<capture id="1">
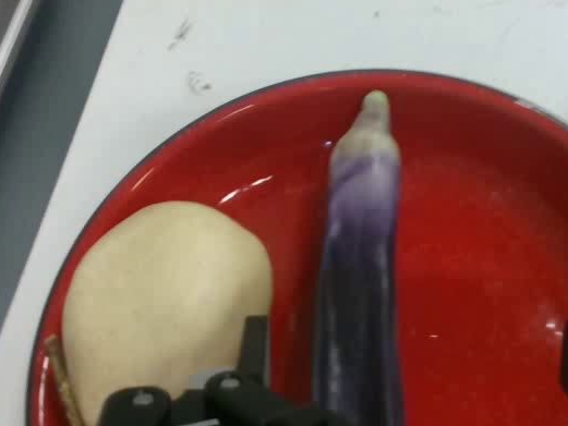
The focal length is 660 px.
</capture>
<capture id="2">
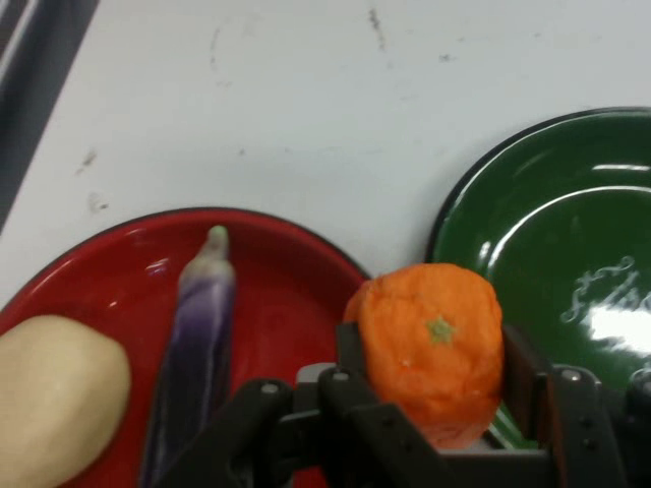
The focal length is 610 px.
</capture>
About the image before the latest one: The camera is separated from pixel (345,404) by 22cm.
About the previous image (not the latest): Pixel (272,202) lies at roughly 30cm from the camera.
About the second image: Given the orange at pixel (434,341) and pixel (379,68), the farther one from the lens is pixel (379,68).
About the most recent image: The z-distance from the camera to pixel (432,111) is 39cm.
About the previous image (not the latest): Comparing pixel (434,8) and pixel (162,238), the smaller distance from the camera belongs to pixel (162,238).
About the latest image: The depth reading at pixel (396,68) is 41cm.
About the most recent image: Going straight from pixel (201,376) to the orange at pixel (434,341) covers 17cm.
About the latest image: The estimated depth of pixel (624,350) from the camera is 31cm.
